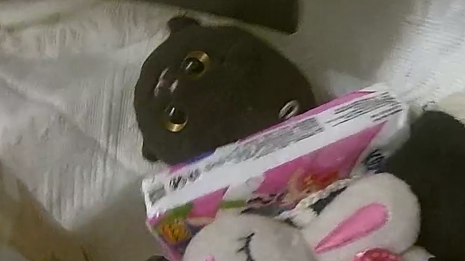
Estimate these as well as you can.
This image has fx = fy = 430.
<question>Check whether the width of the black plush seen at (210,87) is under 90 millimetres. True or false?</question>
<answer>True</answer>
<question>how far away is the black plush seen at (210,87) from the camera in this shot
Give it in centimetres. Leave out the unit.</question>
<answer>14.8</answer>
